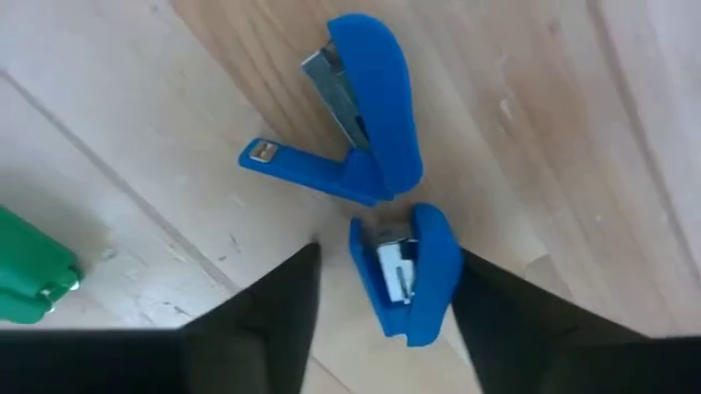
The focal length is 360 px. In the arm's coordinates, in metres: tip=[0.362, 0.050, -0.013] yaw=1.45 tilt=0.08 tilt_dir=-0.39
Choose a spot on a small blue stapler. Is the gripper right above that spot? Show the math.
Small blue stapler: pixel (405, 275)
Going straight down, the gripper lands at: (385, 259)
Gap right in the image ≈ 0.004 m
Gap up in the image ≈ 0.007 m (measured in the arm's xy plane; from this camera angle, the point appears below the landing spot)
Image right, in the arm's axes = (cos(yaw), sin(yaw)) = (cos(1.45), sin(1.45)) = (0.121, 0.993)
Image up, in the arm's axes = (-sin(yaw), cos(yaw)) = (-0.993, 0.121)
Move = gap right × image right + gap up × image up = 0.004 × (0.121, 0.993) + 0.007 × (-0.993, 0.121) = (-0.006, 0.005) m
Target = tip + move = (0.362, 0.050) + (-0.006, 0.005) = (0.356, 0.055) m
Length of the move = √((-0.006)² + 0.005²) = 0.008 m
Lined up (within 0.02 m)? 0.008 < 0.02, so yes
